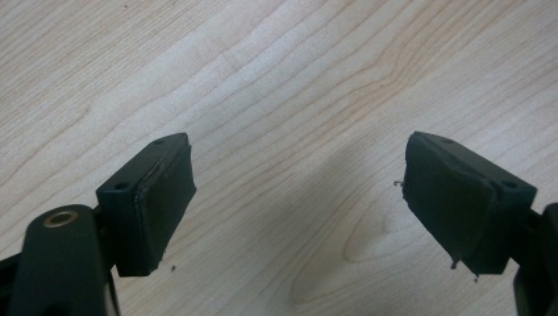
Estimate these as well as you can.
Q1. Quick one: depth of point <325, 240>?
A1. Its depth is about 0.129m.

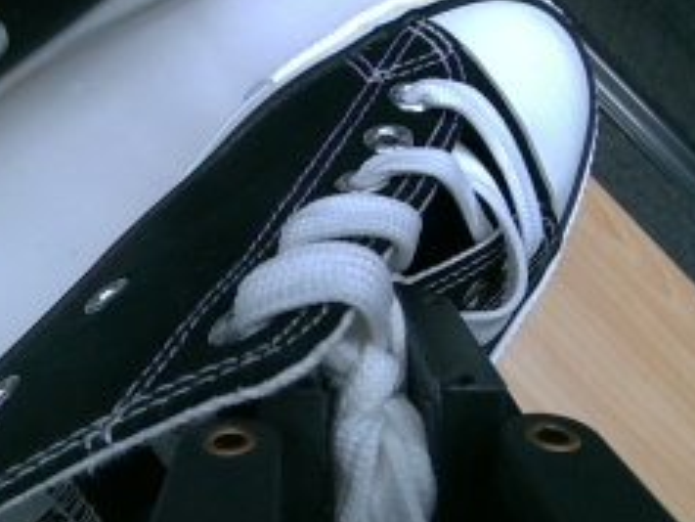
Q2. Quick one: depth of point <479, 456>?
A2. Its depth is about 0.077m.

